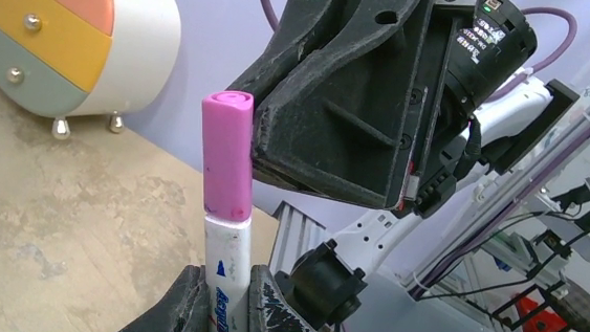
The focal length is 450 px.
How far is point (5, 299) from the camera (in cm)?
45.1
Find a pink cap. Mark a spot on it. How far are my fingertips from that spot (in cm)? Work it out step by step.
Where the fingertips would meet: pixel (232, 272), depth ≈ 14.8 cm
Pink cap: pixel (227, 106), depth ≈ 10.1 cm
Ahead = object depth - fingertip depth = 10.1 - 14.8 = -4.7 cm
Right of the fingertips ≈ 0.1 cm
Down from the fingertips ≈ -4.5 cm
Straight-line distance = √(ahead² + right² + down²) = √((-4.7)² + 0.1² + (-4.5)²) = 6.5 cm
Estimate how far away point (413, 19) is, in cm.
16.7
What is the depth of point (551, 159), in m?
0.704
